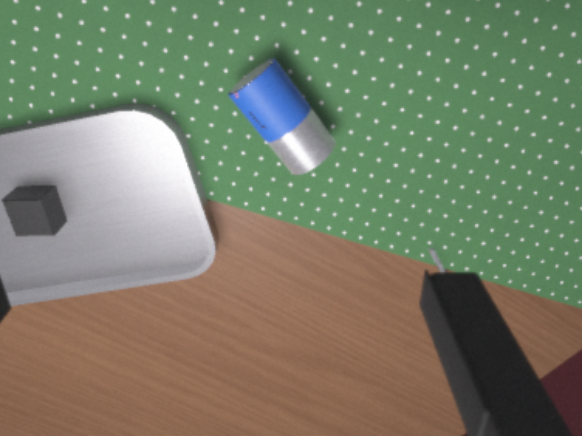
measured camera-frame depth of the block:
28.7 centimeters
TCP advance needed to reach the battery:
14.3 centimeters
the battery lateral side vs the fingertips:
right
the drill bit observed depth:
32.3 centimeters
